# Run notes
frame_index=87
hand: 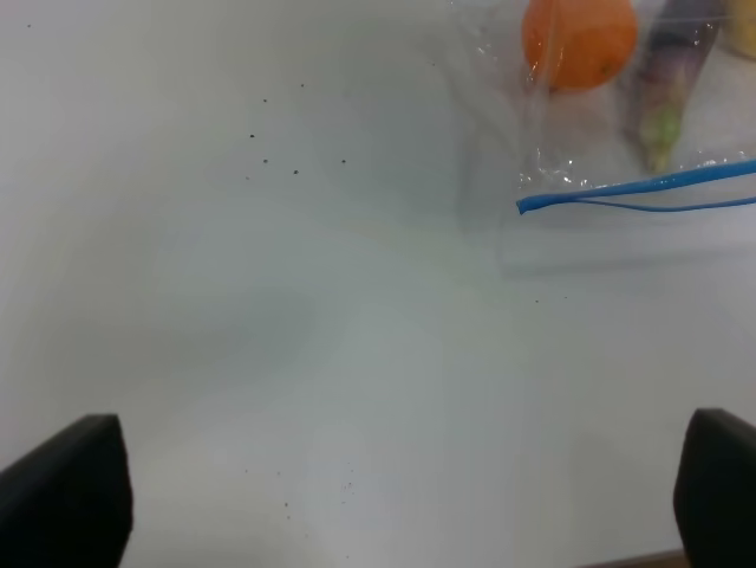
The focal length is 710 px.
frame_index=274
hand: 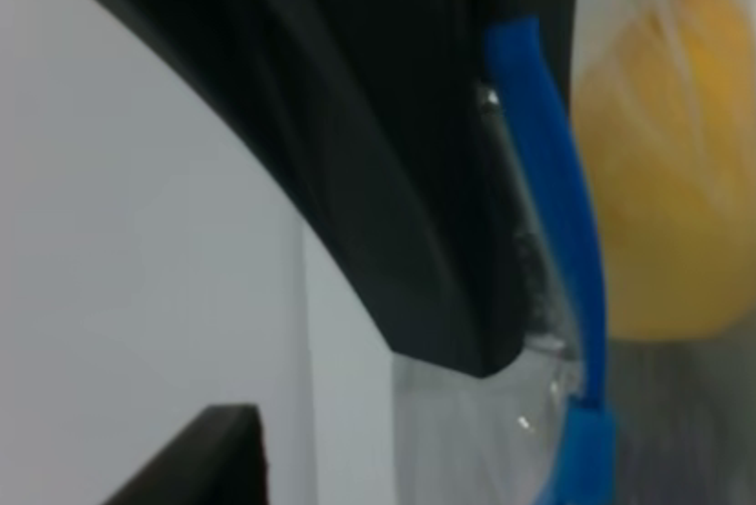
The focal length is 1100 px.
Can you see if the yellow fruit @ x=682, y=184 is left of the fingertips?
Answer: No.
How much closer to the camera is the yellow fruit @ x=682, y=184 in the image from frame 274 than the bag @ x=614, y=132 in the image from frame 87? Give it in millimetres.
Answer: 149 millimetres.
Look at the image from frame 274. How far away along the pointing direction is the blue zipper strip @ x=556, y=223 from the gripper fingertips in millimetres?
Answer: ~6 millimetres.
